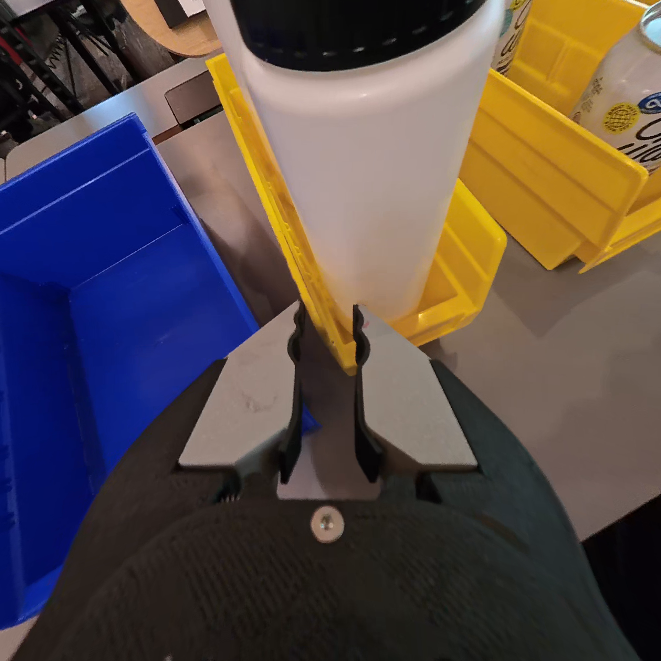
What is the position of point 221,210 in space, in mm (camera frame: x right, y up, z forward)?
(-126, 140, 322)

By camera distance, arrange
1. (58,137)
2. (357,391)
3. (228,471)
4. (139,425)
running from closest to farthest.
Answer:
(228,471)
(357,391)
(139,425)
(58,137)

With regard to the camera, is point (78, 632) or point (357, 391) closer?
point (78, 632)

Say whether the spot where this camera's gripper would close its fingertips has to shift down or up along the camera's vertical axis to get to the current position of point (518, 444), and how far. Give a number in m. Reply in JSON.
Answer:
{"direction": "down", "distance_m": 0.042}

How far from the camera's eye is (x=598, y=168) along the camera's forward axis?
0.155 metres

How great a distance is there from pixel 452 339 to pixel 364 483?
130mm

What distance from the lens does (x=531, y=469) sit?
0.062 m

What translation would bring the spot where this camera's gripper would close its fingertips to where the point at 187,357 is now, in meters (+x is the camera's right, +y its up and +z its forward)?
(-0.133, -0.040, 0.106)

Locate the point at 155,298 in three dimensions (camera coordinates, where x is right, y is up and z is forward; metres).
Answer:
(-0.183, 0.033, 0.290)

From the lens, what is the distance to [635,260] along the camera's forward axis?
8.80 inches

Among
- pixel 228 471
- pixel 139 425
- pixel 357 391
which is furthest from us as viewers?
pixel 139 425

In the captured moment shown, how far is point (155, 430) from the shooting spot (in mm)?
71

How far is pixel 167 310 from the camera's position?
28.2 centimetres

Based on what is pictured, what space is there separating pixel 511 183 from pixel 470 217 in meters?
0.110

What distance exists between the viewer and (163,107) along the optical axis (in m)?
0.422

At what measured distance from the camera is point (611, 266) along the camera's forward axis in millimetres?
225

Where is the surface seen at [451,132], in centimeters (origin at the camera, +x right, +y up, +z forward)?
(3.5, 5.8, 8.1)

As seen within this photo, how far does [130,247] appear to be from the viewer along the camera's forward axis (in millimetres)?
312

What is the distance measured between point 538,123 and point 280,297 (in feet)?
0.732

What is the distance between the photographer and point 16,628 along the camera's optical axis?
20.3 centimetres

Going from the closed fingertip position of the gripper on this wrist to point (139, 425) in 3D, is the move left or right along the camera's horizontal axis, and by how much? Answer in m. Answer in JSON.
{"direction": "left", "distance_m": 0.167}

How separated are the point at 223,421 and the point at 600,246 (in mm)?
239

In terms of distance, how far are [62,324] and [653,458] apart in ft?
1.690

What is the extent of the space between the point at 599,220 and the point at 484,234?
91mm

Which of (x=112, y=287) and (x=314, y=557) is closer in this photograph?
(x=314, y=557)

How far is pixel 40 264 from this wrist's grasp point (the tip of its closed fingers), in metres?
0.330
